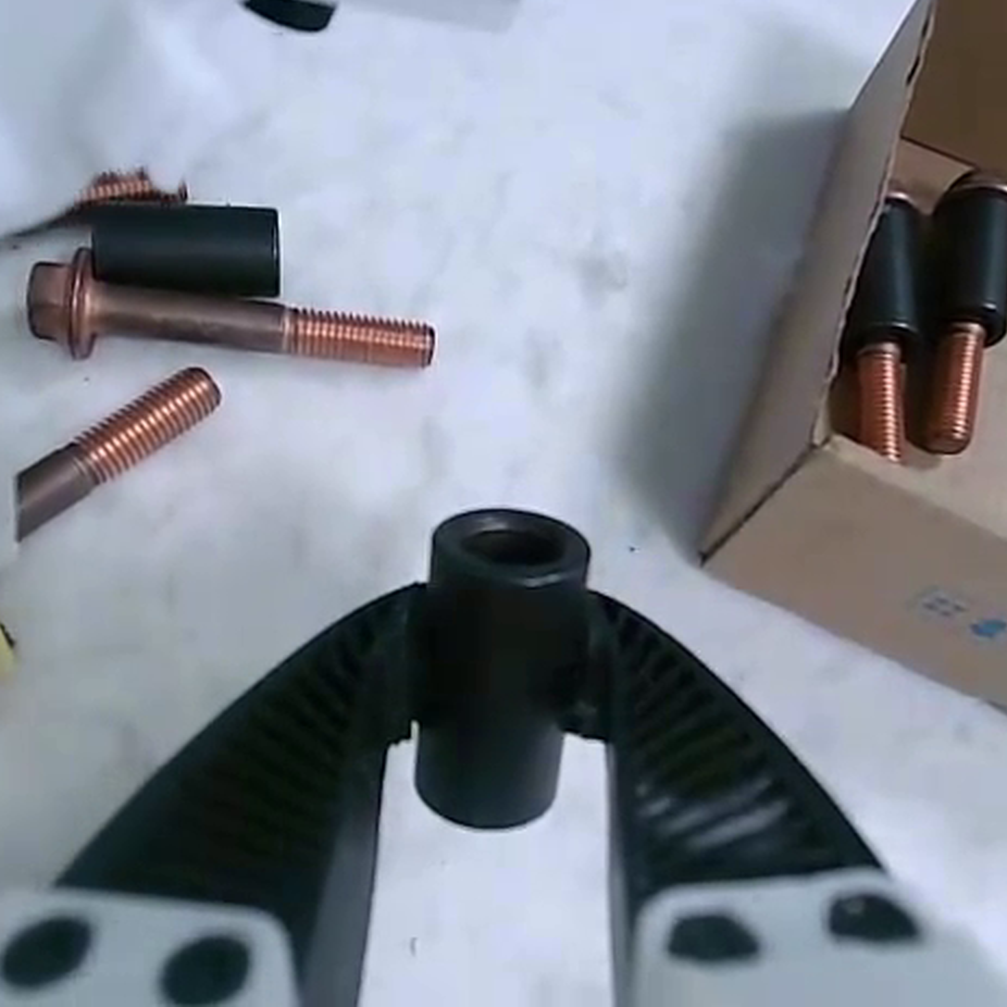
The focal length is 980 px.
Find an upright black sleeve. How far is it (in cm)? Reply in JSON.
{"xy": [501, 649], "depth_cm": 11.8}
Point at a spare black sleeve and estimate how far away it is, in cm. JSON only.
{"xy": [183, 249], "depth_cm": 18.4}
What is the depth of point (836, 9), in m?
0.292
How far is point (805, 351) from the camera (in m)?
0.181
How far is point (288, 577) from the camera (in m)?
0.177
